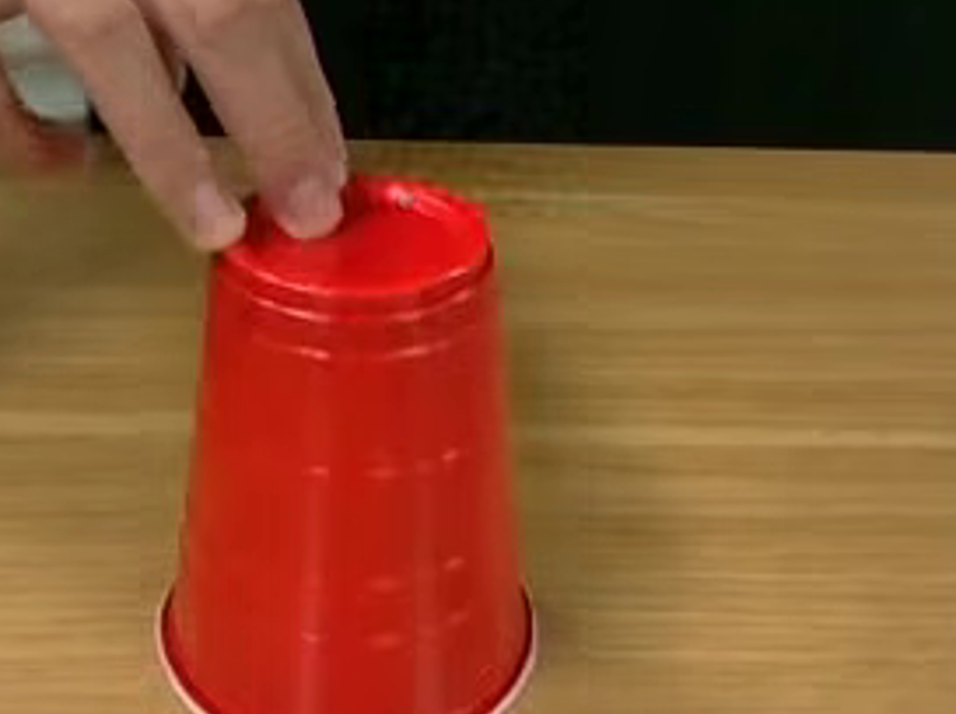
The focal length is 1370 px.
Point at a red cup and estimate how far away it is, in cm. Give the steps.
Position in the image: (344, 617)
Edges: (190, 492), (510, 456)
Apparent size = sqrt((510 - 190)^2 + (492 - 456)^2) = 322 px
Real size: about 7.3 cm
Distance = focal length * real size / apparent size = 1370 * 7.3 / 322 = 31.1 cm
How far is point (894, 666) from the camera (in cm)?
33.7
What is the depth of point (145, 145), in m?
0.296
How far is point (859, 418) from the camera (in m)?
0.436
